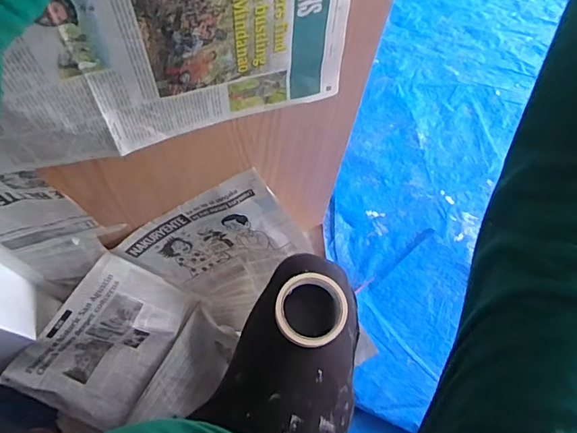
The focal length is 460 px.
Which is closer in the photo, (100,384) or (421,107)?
(100,384)

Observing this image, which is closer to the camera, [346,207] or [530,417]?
[530,417]

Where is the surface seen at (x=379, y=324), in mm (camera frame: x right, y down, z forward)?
(197, 234, 1010)

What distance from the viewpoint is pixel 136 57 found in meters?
0.433

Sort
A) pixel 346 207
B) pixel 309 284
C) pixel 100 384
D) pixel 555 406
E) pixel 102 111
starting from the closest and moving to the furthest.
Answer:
pixel 555 406, pixel 102 111, pixel 309 284, pixel 100 384, pixel 346 207

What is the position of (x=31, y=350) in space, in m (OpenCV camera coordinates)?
(-0.466, 0.242, 0.840)

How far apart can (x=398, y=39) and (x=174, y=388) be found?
1.114m

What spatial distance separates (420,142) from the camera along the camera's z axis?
4.013 ft

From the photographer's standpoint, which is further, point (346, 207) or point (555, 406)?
point (346, 207)

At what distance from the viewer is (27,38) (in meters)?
0.377

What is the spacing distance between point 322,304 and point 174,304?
440 millimetres

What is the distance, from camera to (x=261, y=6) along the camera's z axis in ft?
1.412

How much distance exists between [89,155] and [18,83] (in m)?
0.115

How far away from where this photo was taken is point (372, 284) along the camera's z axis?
106.8cm

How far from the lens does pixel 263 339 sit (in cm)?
63.3

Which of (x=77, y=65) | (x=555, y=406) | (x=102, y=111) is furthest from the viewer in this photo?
(x=102, y=111)

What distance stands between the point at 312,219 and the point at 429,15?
2.689 feet

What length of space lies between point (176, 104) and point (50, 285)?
0.558 m

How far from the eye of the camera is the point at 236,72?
490 millimetres

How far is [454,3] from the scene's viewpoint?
1.457 meters

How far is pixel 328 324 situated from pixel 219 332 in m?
0.398

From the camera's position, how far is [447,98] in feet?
4.226

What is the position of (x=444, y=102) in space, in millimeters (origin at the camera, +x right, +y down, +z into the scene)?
(431, -316, 1282)
